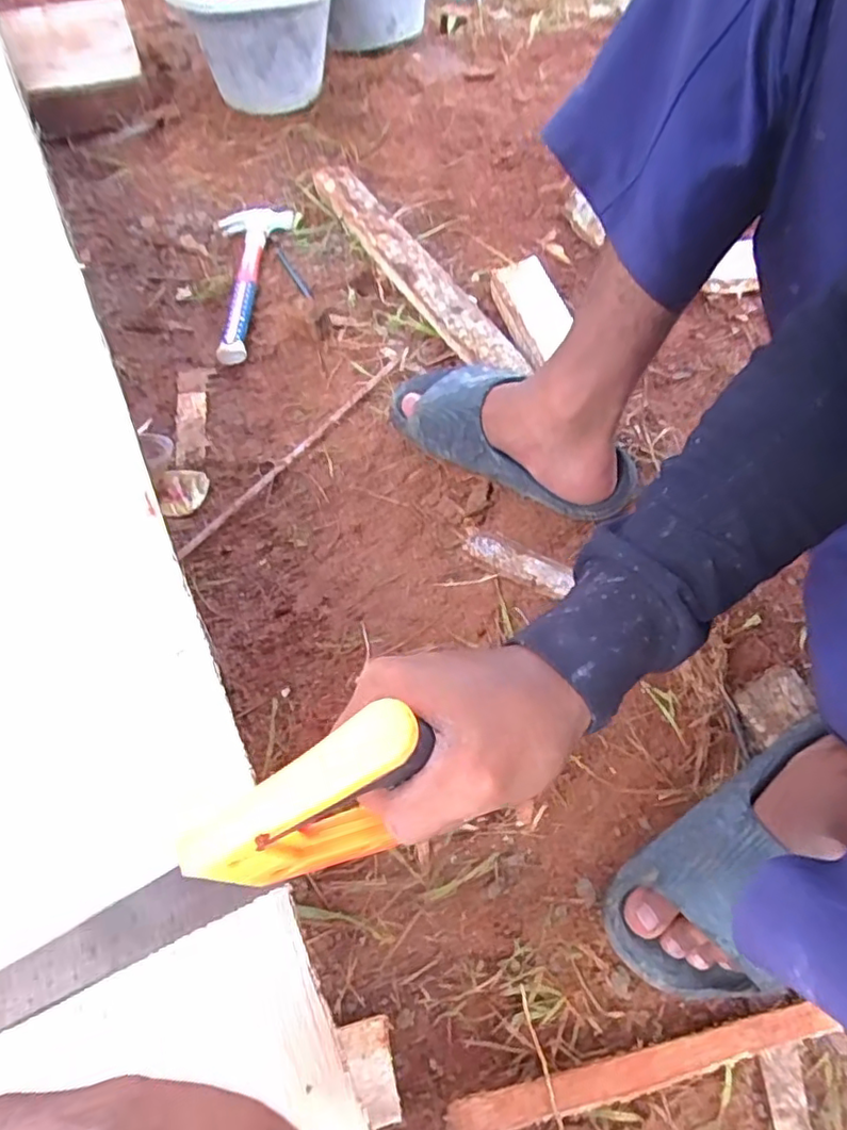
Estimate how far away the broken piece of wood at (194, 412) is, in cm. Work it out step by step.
Edges: (197, 367), (188, 467)
True size ≈ 11.7 cm
Apparent size = √((197 - 188)² + (467 - 367)²) = 100 px
Focal length ≈ 650 px
Depth = focal length · true size / apparent size = 650 · 11.7 / 100 = 76.0 cm
